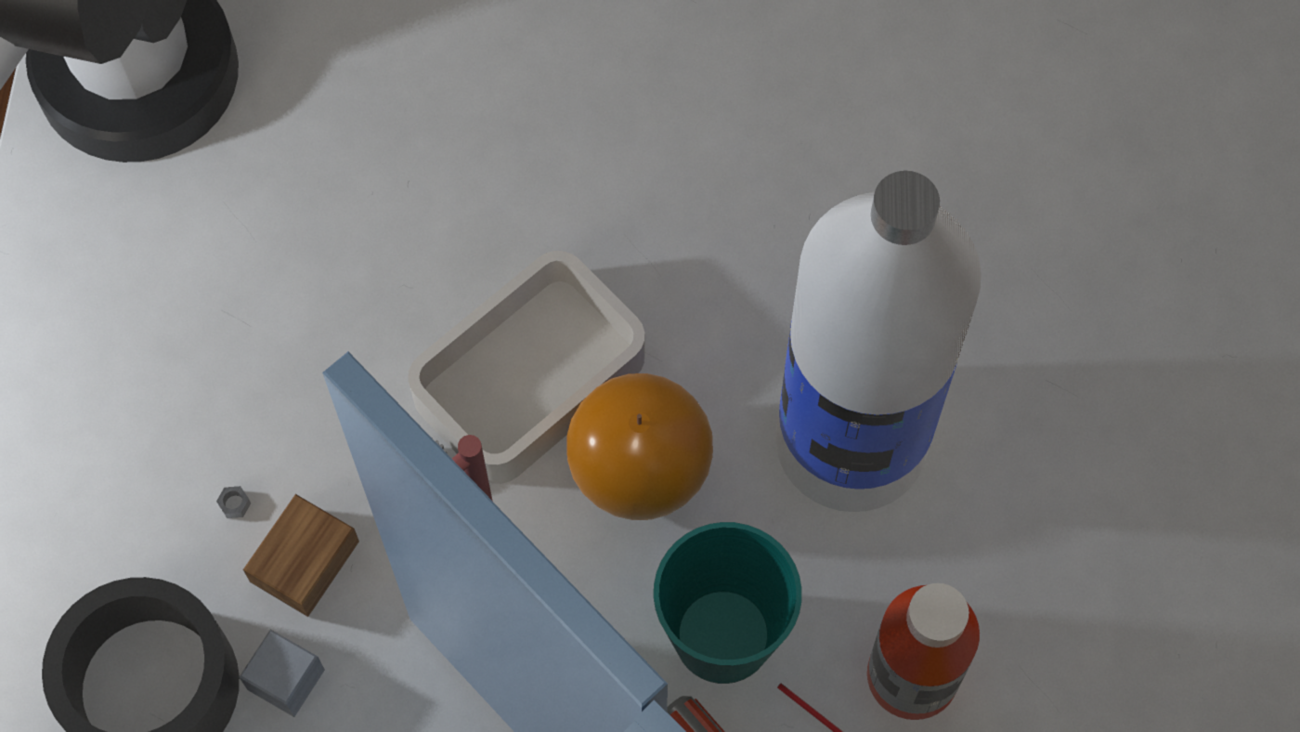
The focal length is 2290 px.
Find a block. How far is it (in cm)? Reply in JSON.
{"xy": [281, 673], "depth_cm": 124.1}
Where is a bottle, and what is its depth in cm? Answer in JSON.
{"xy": [874, 343], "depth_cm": 108.9}
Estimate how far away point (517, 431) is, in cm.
132.4
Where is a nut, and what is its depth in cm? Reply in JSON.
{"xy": [228, 494], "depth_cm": 130.8}
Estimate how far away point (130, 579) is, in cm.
124.4
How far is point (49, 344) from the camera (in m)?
1.348
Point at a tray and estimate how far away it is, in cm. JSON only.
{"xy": [526, 362], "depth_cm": 134.0}
